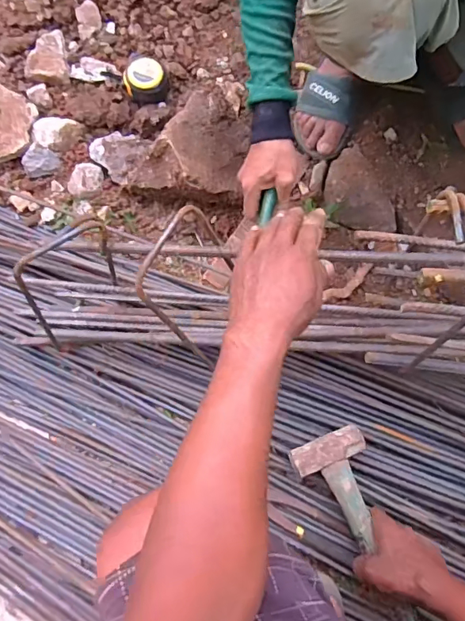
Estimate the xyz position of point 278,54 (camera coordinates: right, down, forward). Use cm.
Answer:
(5.8, -32.3, 58.2)

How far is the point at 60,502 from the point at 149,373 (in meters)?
0.213

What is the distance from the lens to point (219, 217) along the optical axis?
80.9 cm

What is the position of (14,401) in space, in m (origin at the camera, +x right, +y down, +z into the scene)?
(-0.326, 0.135, 0.719)

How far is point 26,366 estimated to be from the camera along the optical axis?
73.4 cm

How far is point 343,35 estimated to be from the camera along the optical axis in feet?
1.585

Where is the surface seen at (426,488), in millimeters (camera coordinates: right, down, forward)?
(273, 248, 672)

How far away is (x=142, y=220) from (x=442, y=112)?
565 millimetres

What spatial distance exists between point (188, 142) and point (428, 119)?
43.5cm

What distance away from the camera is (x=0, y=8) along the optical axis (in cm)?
84.5

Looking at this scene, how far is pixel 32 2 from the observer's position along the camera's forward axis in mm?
849

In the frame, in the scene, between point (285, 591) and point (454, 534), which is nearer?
point (285, 591)

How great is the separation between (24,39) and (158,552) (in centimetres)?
90.0

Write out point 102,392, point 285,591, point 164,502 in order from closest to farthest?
point 164,502 → point 285,591 → point 102,392

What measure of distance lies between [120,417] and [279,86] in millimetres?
505

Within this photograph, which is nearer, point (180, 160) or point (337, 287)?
point (180, 160)

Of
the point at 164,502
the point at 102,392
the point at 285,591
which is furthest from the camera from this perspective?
the point at 102,392

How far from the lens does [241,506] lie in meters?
0.320

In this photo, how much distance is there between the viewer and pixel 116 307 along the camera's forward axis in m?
0.703

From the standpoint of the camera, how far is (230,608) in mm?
289

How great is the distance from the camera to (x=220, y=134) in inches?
29.81

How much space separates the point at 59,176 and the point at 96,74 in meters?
0.190

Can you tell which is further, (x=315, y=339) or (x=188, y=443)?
(x=315, y=339)
